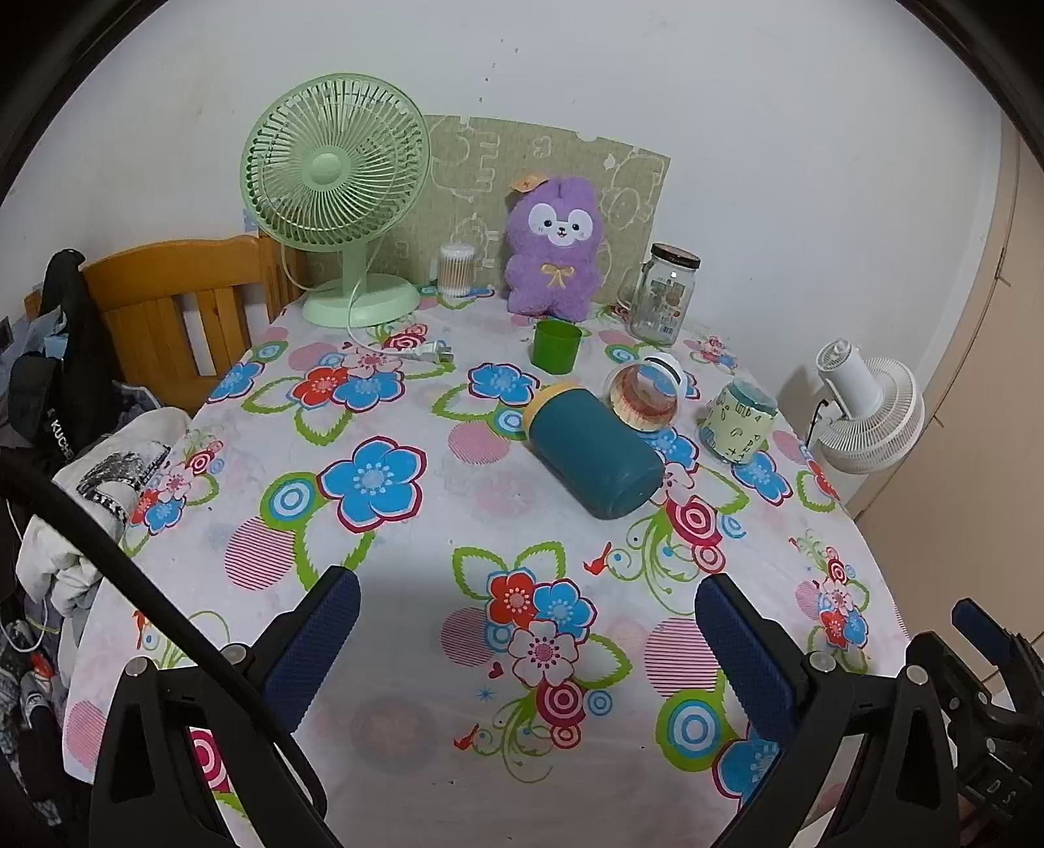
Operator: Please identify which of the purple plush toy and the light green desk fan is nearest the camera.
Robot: The light green desk fan.
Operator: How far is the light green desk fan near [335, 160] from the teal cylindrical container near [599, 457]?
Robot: 38.9 centimetres.
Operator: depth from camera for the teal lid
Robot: 34.7 centimetres.
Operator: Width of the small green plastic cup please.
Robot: 5.0 centimetres.
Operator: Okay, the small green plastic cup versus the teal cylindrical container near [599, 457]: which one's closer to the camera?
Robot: The teal cylindrical container.
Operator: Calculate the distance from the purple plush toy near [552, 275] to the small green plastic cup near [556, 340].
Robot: 16.0 centimetres.
